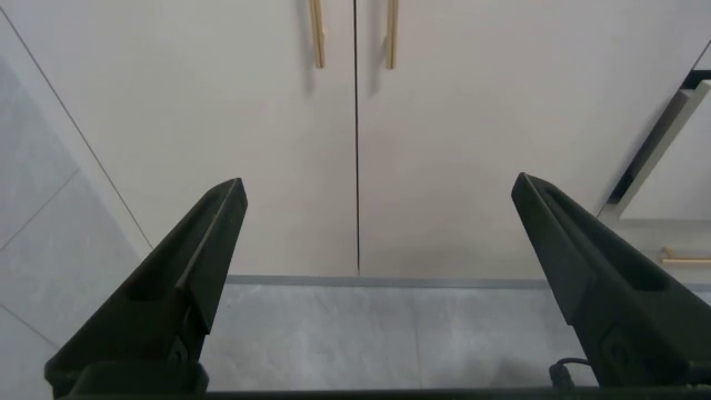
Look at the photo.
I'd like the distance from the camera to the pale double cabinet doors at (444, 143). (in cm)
about 50.5 cm
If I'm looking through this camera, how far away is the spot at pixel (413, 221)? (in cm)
about 61.2 cm
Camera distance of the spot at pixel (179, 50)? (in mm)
about 424 mm
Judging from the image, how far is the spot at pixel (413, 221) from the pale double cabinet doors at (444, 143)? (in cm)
about 15.9 cm
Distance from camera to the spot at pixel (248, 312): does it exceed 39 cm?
yes
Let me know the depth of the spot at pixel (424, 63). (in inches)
about 16.8 in
